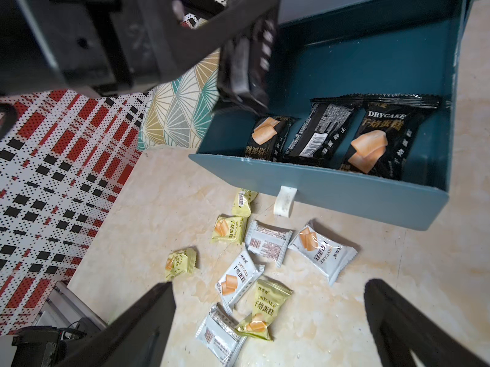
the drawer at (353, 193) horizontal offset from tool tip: 5.3 cm right.
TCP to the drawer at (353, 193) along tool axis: 5.0 cm.
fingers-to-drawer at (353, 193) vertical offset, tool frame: 2.3 cm up.
